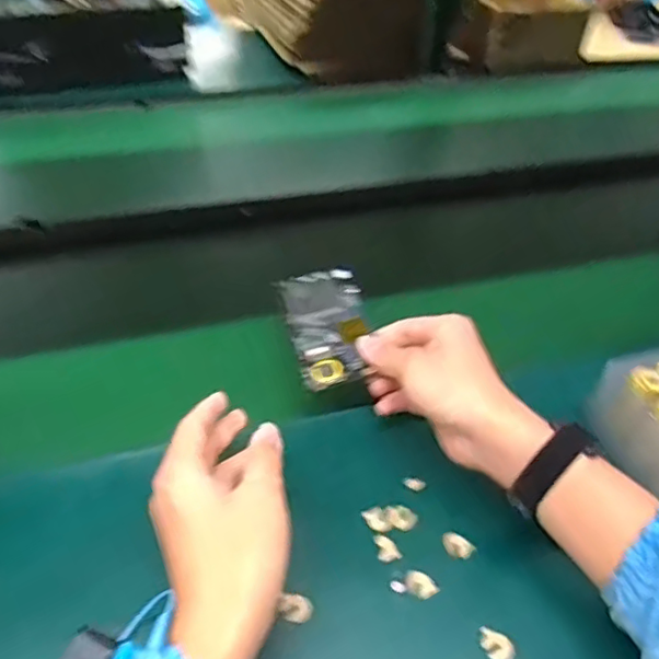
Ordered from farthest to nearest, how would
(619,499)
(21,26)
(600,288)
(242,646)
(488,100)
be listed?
(488,100)
(21,26)
(600,288)
(619,499)
(242,646)

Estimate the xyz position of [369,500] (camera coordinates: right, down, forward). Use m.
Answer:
(0.030, 0.128, 0.488)

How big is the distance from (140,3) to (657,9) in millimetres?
1070

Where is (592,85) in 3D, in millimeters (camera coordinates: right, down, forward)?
(478, -442, 1183)

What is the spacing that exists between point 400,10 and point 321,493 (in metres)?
0.856

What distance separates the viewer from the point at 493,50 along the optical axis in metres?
1.131

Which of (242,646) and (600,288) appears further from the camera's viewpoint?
(600,288)

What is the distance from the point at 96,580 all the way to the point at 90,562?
0.045 feet

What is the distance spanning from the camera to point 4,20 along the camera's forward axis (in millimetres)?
906

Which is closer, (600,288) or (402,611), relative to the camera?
(402,611)

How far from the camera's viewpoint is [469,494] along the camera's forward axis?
0.491 metres

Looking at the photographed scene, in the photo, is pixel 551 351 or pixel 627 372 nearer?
pixel 627 372

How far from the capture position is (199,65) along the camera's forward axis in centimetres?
107.4

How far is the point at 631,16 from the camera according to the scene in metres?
1.393

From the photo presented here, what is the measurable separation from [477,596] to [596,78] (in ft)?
3.424

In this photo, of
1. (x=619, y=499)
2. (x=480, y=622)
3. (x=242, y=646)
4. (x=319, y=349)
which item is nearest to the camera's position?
(x=242, y=646)

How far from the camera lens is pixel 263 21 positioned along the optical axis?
1.175 m

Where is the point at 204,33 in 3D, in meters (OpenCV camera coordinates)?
(-0.213, -0.503, 1.107)

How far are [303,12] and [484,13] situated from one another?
0.311 metres

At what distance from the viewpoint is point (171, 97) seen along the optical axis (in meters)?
1.016

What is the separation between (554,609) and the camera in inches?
16.92

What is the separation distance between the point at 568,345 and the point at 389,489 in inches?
13.61

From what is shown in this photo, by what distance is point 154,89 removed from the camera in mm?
1027
